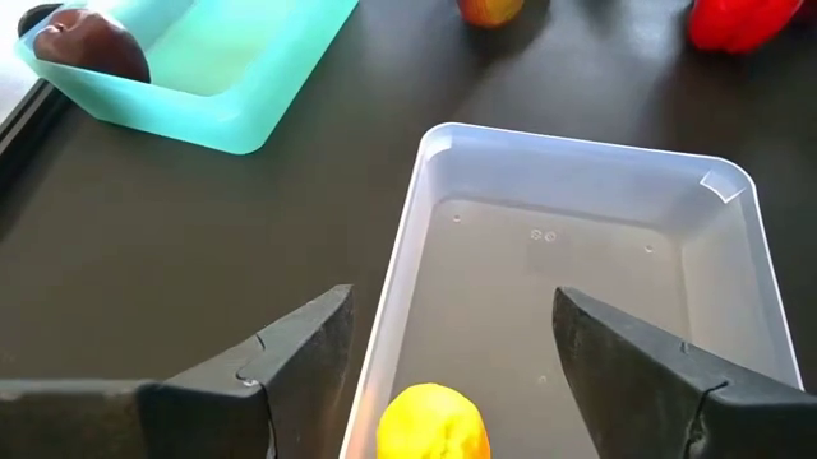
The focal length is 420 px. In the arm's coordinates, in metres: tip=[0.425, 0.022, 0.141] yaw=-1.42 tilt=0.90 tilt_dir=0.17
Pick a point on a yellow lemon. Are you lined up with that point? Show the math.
Yellow lemon: at (434, 422)
Where the gripper would land if it went straight down: (441, 389)
Error right in the image ≈ -0.004 m
Error up in the image ≈ -0.017 m
Image right, in the arm's axes = (cos(yaw), sin(yaw)) = (cos(-1.42), sin(-1.42)) = (0.150, -0.989)
Image up, in the arm's axes = (-sin(yaw), cos(yaw)) = (0.989, 0.150)
Move = error right × image right + error up × image up = -0.004 × (0.150, -0.989) + (-0.017) × (0.989, 0.150) = (-0.017, 0.001) m
Target = tip + move = (0.425, 0.022) + (-0.017, 0.001) = (0.408, 0.023) m
Distance to move = √((-0.017)² + 0.001²) = 0.017 m
Lined up (within 0.02 m)? 0.017 < 0.02, so yes
